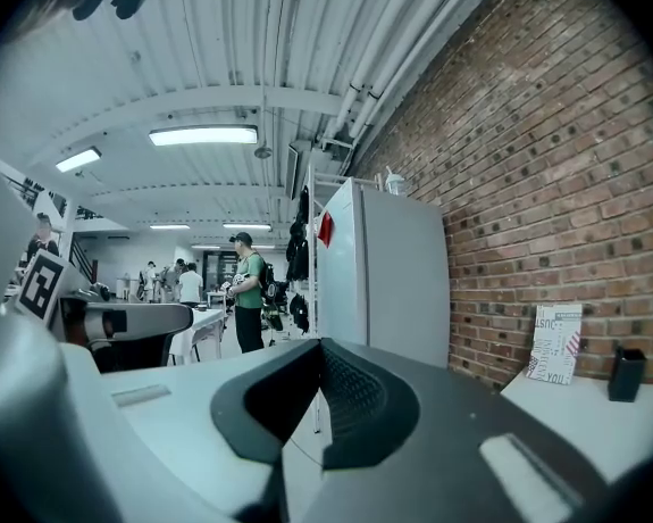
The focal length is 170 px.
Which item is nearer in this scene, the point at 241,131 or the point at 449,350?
the point at 449,350

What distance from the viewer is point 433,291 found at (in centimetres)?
72.4

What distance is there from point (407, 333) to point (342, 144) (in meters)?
1.836

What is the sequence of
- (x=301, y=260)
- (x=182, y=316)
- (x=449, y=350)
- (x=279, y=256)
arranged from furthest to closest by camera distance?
(x=279, y=256) → (x=301, y=260) → (x=449, y=350) → (x=182, y=316)

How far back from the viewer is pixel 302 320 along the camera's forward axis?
1.318m

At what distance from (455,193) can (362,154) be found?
1.440m

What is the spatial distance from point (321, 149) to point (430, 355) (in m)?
2.133

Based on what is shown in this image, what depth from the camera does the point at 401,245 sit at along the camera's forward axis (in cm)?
68.6

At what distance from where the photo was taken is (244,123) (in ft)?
5.218

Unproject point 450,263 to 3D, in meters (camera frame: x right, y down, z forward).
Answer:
(0.678, 0.012, 0.834)

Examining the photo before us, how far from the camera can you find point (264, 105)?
120.8 cm

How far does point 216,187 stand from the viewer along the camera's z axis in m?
2.878

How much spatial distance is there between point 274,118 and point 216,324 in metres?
2.478

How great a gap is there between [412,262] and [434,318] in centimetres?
29.5

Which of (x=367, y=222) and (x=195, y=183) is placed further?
(x=195, y=183)

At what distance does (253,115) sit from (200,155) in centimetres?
121.8

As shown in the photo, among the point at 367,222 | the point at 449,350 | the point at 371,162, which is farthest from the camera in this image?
the point at 371,162

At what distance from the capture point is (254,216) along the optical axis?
4058 mm

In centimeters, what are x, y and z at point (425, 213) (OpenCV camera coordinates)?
(48.6, -23.5, 76.7)

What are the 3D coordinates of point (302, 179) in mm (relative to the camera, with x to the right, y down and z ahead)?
(-363, -1277, 2490)

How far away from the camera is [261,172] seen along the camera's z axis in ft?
8.792

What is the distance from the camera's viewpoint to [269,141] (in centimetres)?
196.2

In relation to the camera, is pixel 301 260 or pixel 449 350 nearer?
pixel 449 350
